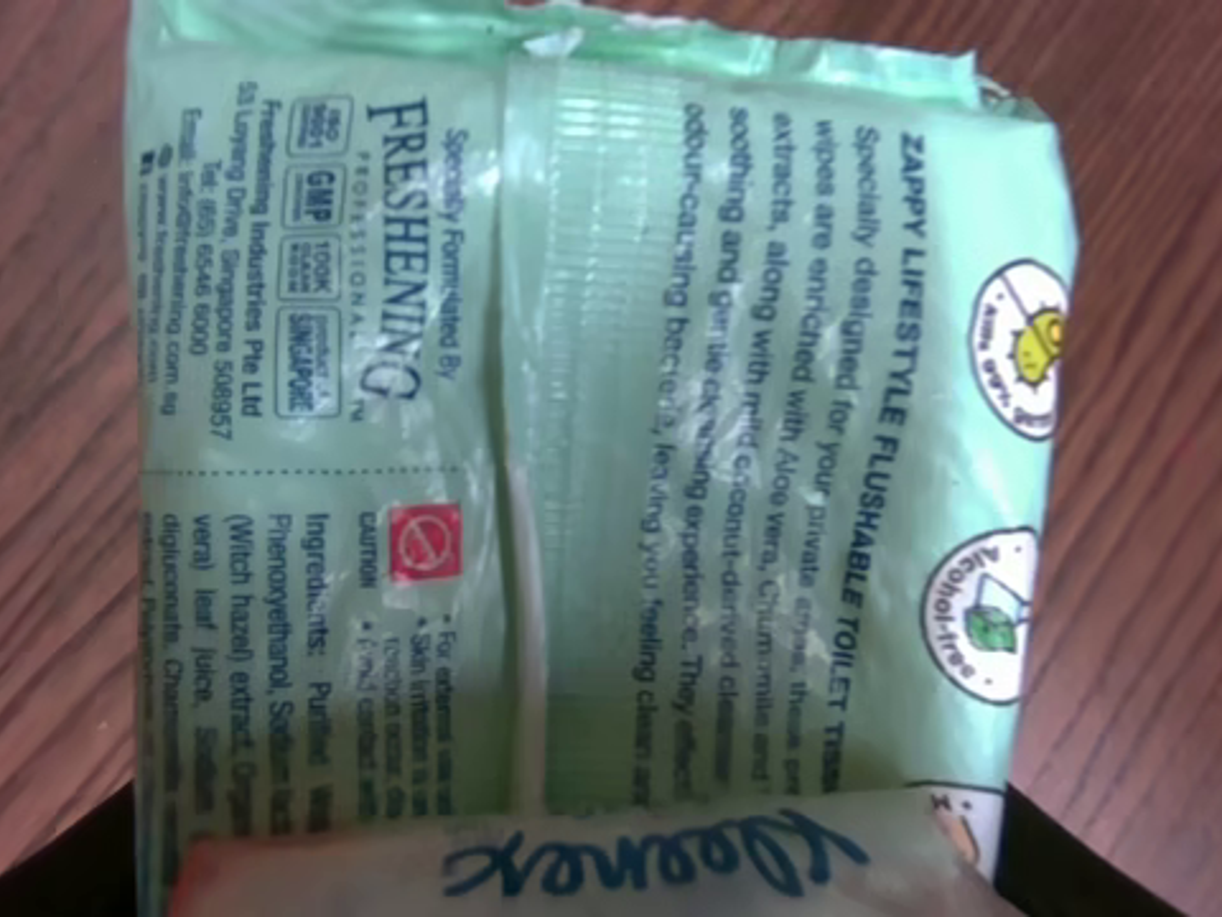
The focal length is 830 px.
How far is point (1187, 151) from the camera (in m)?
0.183
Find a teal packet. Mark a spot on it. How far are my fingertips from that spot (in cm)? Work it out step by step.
Where the fingertips would meet: at (540, 754), depth ~ 9.5 cm
Teal packet: at (604, 276), depth ~ 5.5 cm
Ahead = object depth - fingertip depth = 5.5 - 9.5 = -4.0 cm
Right of the fingertips ~ 0.5 cm
Down from the fingertips ~ -4.6 cm
Distance = sqrt(ahead**2 + right**2 + down**2) = sqrt((-4.0)**2 + 0.5**2 + (-4.6)**2) = 6.1 cm
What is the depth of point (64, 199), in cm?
15.2
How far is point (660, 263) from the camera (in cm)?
5.5
